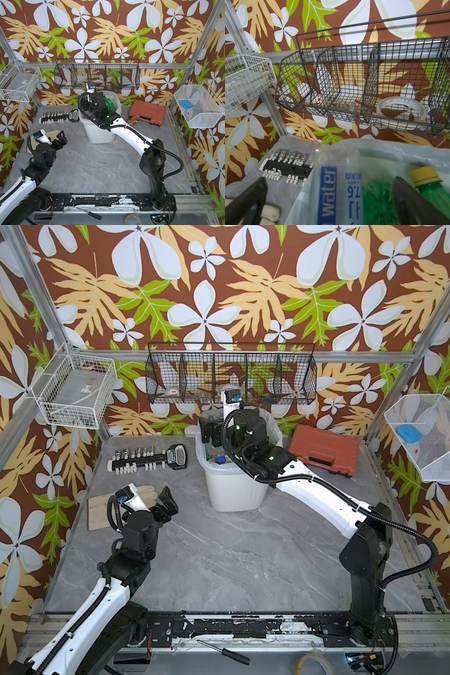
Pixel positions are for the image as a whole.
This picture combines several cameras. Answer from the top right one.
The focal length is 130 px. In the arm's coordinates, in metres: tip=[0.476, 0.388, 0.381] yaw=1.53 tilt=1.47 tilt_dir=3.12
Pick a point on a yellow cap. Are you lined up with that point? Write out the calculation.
Yellow cap: at (425, 176)
Going straight down, the gripper lands at: (338, 220)
Error right in the image ~ 0.111 m
Error up in the image ~ 0.037 m
Image right, in the arm's axes = (cos(yaw), sin(yaw)) = (cos(1.53), sin(1.53)) = (0.041, 0.999)
Image up, in the arm's axes = (-sin(yaw), cos(yaw)) = (-0.999, 0.041)
Move = error right * image right + error up * image up = 0.111 * (0.041, 0.999) + 0.037 * (-0.999, 0.041) = (-0.032, 0.112) m
Goal = tip + move = (0.476, 0.388) + (-0.032, 0.112) = (0.444, 0.500) m
Length of the move = sqrt((-0.032)**2 + 0.112**2) = 0.116 m
Lined up (within 0.02 m)? 0.116 >= 0.02, so no
